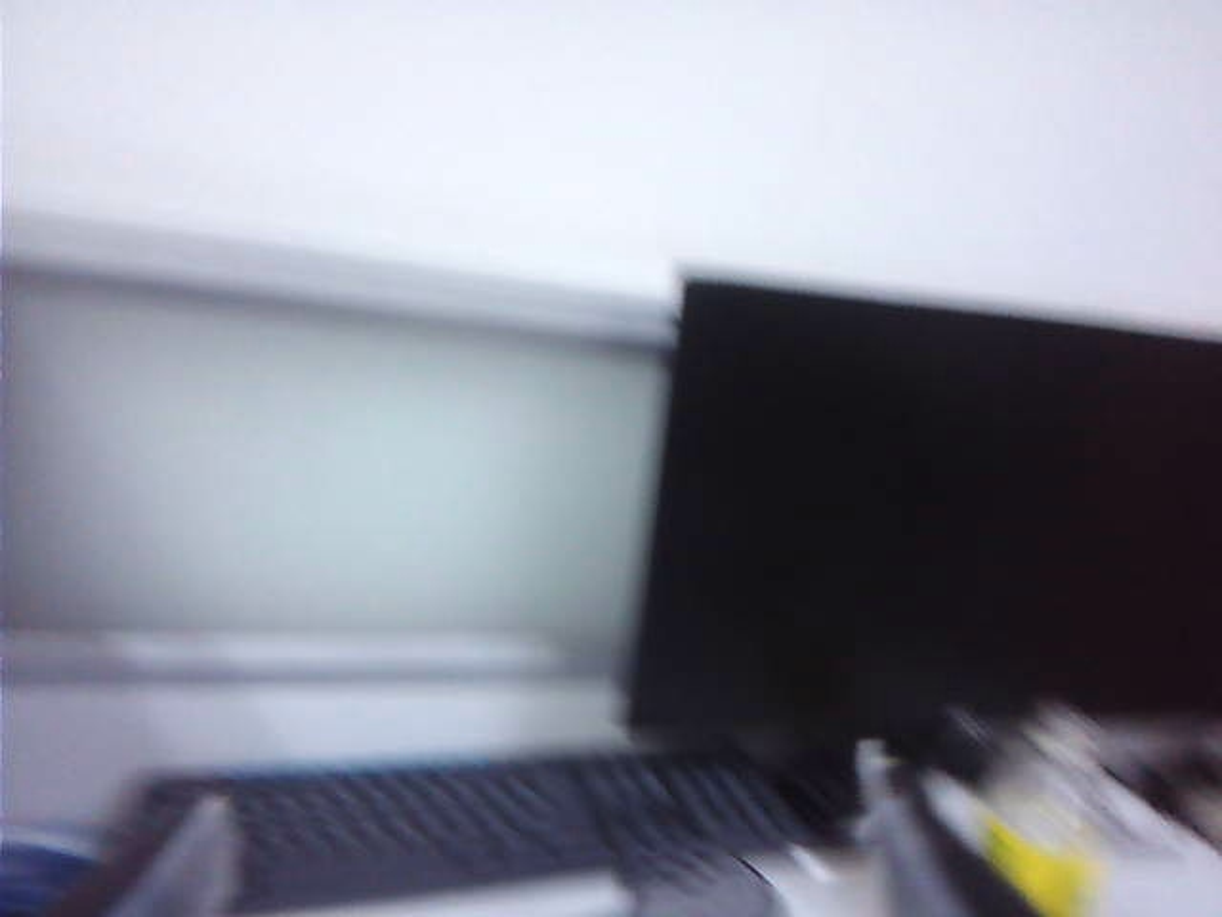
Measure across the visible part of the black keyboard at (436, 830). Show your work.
Physical span ~ 35.8 cm
Opposite edges: (242, 842), (791, 811)
Span in the image = sqrt((791 - 242)**2 + (842 - 811)**2) = 550 px
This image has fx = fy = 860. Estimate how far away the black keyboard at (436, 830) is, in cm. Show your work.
Depth = focal length * physical span / span in the image = 860 * 35.8 / 550 = 56.0 cm
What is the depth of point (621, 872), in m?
0.543
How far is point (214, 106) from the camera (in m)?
0.527
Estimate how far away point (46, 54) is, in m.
0.499
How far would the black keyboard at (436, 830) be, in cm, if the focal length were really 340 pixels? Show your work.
Depth = focal length * physical span / span in the image = 340 * 35.8 / 550 = 22.1 cm
